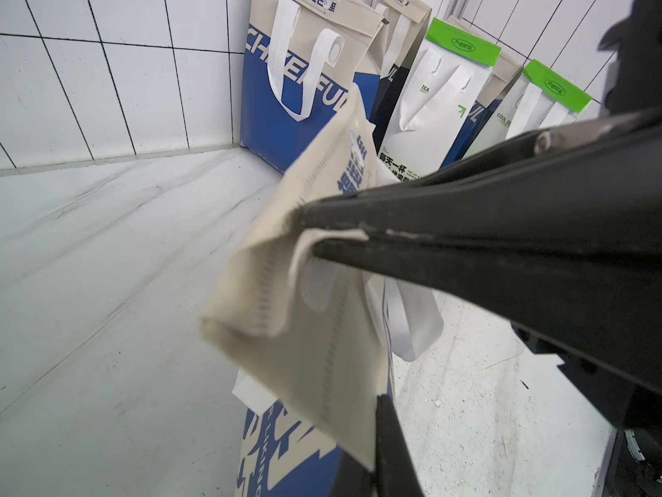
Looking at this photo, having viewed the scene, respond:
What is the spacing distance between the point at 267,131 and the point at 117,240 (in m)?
0.252

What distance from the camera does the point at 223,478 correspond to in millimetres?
248

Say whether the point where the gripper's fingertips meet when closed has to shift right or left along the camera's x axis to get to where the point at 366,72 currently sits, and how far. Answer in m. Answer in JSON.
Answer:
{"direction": "right", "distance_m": 0.040}

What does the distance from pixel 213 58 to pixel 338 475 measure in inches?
21.75

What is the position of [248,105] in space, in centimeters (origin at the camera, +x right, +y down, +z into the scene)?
(-13.1, -21.8, 47.7)

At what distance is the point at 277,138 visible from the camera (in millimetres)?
470

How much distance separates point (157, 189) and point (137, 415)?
27.5cm

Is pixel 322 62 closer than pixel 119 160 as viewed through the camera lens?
Yes

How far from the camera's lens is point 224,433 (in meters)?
0.267

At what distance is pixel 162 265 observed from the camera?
355mm

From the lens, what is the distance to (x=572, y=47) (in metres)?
0.476

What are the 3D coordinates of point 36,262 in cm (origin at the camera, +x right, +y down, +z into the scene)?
(-29.7, 1.3, 32.8)

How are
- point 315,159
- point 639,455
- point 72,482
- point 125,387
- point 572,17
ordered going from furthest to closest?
point 572,17 → point 639,455 → point 125,387 → point 72,482 → point 315,159

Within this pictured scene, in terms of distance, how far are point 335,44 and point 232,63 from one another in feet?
0.676

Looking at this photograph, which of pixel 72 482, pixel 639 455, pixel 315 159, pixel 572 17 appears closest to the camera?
pixel 315 159

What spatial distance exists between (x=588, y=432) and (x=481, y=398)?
16.7cm

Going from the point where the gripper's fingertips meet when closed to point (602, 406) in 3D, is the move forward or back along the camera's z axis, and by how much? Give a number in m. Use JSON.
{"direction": "back", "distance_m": 0.022}

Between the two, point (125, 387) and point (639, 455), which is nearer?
point (125, 387)

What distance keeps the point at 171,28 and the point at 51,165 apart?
23.0 cm

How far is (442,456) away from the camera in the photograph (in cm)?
28.9

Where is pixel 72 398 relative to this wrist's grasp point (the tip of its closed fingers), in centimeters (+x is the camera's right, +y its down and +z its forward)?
(-22.6, 6.7, 16.9)

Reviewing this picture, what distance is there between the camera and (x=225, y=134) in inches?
21.53

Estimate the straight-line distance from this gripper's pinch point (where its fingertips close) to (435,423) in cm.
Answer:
27.6

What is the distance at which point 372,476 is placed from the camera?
6.5cm

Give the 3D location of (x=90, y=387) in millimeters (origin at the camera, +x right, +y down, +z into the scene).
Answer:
(-205, 113, 271)

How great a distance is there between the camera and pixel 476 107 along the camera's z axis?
1.669 feet

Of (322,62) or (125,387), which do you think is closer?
(125,387)
